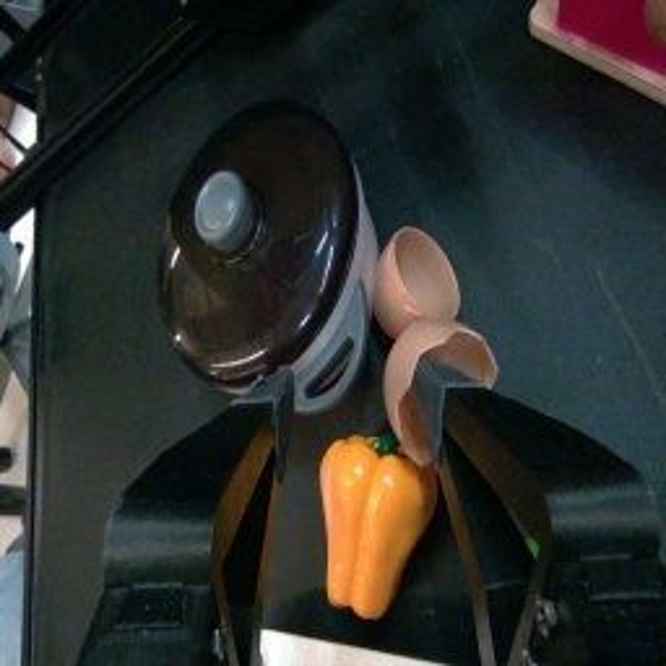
Estimate the real-world distance between the orange-yellow pepper at (378, 503) and the pot at (269, 253). Report lengths in mm. Tell me briefly. Answer: From the orange-yellow pepper at (378, 503) to the pot at (269, 253) it is 94 millimetres.
Not the length, the width: how wide is the orange-yellow pepper in mm? Tell me briefly. Answer: The width of the orange-yellow pepper is 43 millimetres.
